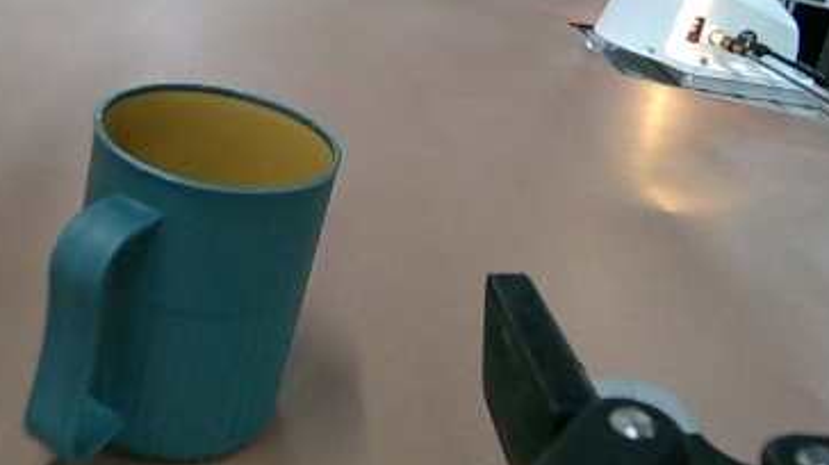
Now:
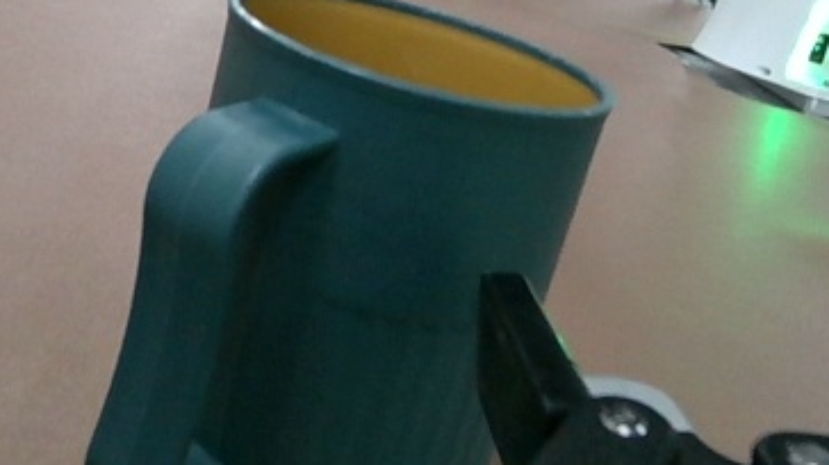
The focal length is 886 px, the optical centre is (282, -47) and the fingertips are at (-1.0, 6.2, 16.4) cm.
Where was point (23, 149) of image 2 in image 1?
[3, 164]
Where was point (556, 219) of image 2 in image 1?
[306, 250]
